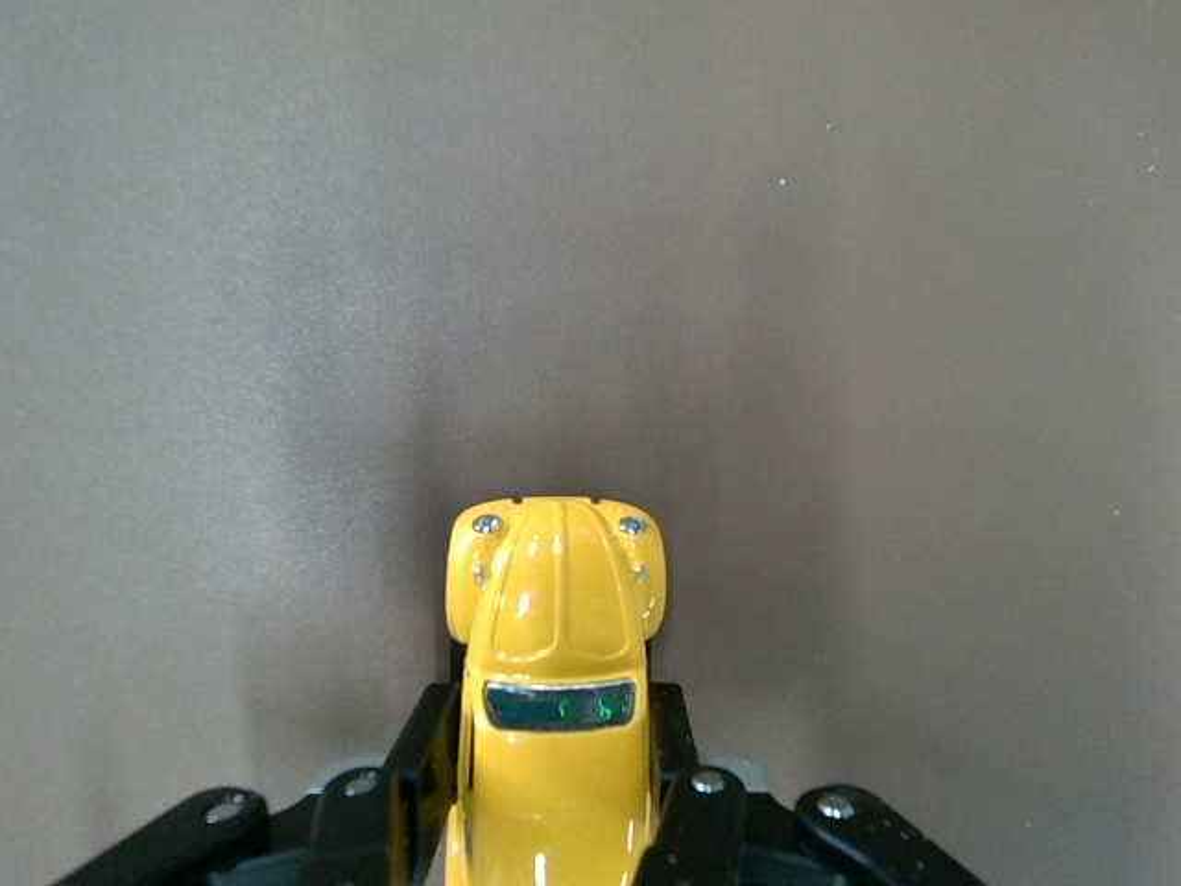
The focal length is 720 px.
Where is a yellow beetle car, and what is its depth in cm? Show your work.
Pixel: (556, 580)
Opposite edges: (461, 690), (646, 692)
Size in the image = √((646 − 461)² + (692 − 690)²) = 185 px
True size ≈ 3.7 cm
Depth = focal length × true size ÷ size in the image = 720 × 3.7 ÷ 185 = 14.4 cm
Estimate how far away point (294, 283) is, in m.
0.156
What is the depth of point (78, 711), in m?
0.152
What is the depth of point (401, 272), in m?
0.160
